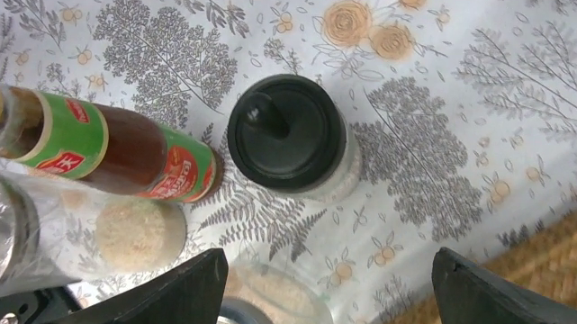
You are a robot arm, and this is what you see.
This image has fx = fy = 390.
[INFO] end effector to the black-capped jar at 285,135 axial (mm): 70
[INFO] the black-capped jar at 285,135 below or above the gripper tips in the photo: above
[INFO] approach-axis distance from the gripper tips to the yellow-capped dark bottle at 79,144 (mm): 62
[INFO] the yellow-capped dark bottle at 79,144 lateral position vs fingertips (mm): 121 to the left
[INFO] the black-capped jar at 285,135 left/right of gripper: left
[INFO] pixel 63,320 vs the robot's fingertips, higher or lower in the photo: lower
